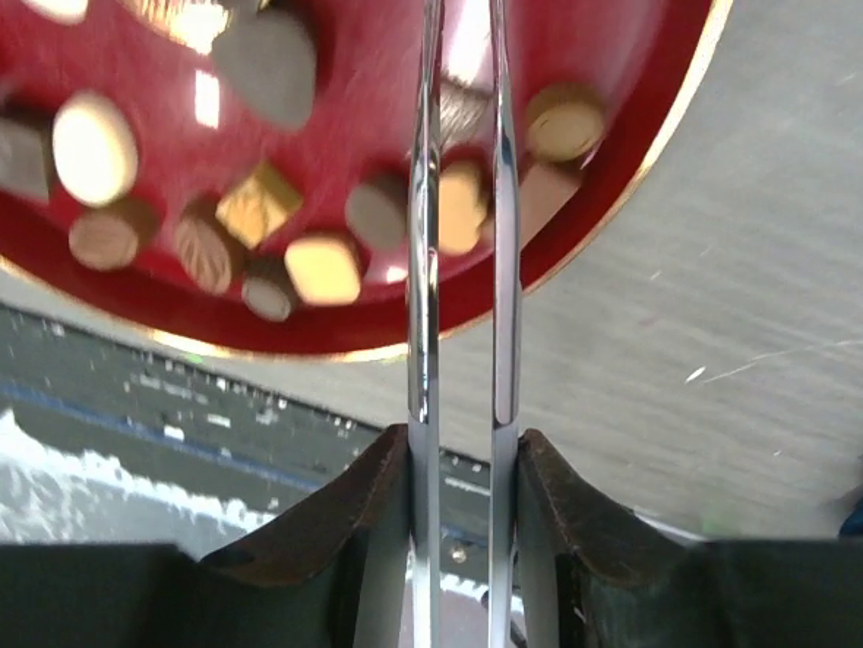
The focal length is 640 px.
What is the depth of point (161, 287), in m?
0.267
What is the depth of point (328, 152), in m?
0.221
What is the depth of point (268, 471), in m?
0.356
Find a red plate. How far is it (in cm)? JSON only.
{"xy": [607, 44], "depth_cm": 18.5}
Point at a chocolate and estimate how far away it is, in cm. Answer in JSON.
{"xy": [113, 230], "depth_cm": 24.0}
